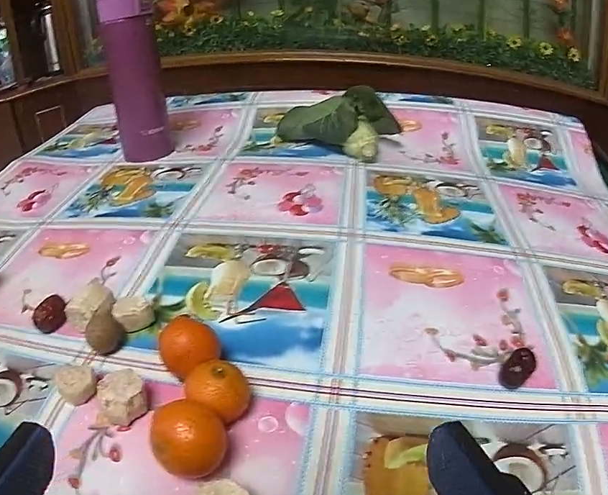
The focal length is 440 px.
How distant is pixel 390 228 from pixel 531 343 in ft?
0.496

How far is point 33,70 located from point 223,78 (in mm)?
792

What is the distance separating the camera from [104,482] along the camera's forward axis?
170 mm

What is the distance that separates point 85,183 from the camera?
454 millimetres

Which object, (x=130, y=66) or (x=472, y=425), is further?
(x=130, y=66)

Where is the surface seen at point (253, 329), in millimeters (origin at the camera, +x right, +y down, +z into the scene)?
(-30, 49, 263)

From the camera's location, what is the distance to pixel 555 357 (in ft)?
0.797

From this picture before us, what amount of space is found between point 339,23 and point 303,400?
1.313 meters

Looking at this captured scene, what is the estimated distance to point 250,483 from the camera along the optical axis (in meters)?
0.177

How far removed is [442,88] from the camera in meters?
1.226

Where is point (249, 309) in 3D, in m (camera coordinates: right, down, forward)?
(-0.035, 0.039, 0.278)

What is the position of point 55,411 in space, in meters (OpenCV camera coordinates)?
(-0.134, 0.088, 0.202)

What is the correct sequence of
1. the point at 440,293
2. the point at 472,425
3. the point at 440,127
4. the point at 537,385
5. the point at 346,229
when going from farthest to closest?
the point at 440,127, the point at 346,229, the point at 440,293, the point at 537,385, the point at 472,425

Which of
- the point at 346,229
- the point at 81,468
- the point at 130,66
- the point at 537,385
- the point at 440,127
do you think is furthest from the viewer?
the point at 440,127

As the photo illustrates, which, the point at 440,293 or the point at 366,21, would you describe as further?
the point at 366,21

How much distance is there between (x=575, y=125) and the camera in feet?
1.758

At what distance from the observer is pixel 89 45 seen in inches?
53.27

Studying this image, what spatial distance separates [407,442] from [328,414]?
0.139 ft

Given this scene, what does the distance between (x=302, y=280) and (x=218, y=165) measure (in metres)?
0.228

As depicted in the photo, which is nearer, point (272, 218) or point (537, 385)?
point (537, 385)

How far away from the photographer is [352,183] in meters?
0.435

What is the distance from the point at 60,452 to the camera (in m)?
0.181

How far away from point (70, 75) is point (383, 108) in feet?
4.422
